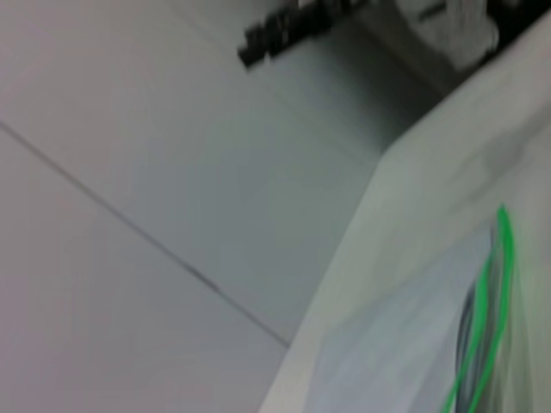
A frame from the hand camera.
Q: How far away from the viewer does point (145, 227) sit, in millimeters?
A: Maybe 627 mm.
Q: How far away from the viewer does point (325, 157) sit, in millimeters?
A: Maybe 836 mm.
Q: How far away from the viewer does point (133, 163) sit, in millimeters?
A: Maybe 660 mm.
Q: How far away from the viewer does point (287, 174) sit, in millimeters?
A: Maybe 780 mm.
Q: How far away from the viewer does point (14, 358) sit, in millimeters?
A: Maybe 499 mm.
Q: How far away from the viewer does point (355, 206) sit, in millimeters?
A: Maybe 819 mm.
